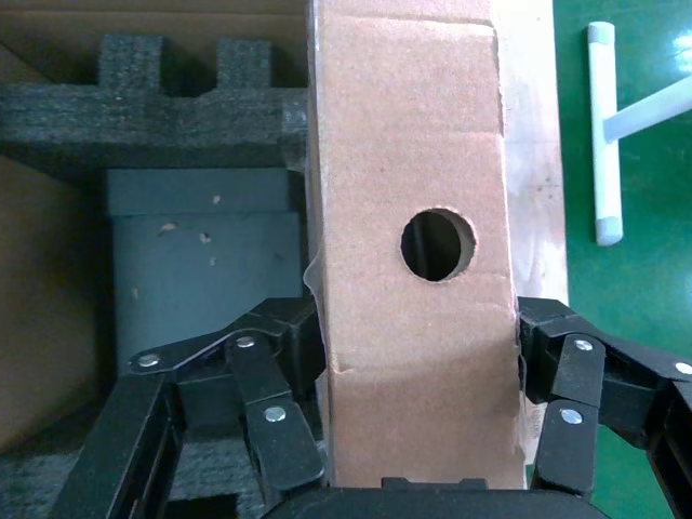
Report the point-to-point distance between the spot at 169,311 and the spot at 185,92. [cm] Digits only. 18.7
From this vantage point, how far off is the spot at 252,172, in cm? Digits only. 42.1
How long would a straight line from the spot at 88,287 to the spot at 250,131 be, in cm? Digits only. 24.0
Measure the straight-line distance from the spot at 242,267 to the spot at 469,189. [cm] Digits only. 33.2
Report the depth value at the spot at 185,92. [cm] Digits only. 40.2
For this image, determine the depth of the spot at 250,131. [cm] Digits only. 35.5
